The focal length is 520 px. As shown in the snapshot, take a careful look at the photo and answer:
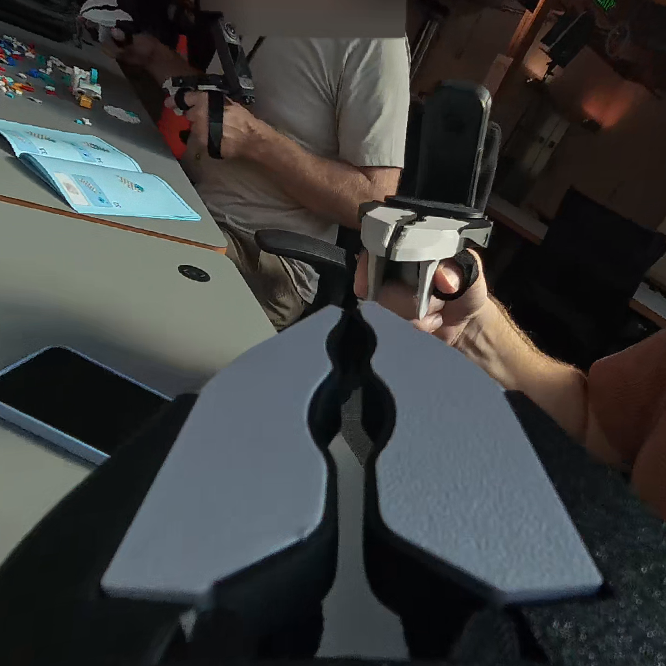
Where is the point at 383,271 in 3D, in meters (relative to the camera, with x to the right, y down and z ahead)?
(0.035, -0.040, 0.337)

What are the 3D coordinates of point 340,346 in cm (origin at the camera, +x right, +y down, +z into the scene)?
(0.2, 0.3, 11.4)

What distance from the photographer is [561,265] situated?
201.6cm

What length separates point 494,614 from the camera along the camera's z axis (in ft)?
0.194

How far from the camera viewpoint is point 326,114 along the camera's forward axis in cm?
93.6

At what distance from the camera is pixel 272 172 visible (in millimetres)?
937

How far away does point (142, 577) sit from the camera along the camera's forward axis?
0.216 feet

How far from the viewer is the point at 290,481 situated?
0.078 meters

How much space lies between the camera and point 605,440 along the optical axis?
18.56 inches

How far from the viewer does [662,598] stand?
60mm

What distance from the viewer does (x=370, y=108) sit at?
0.903 metres
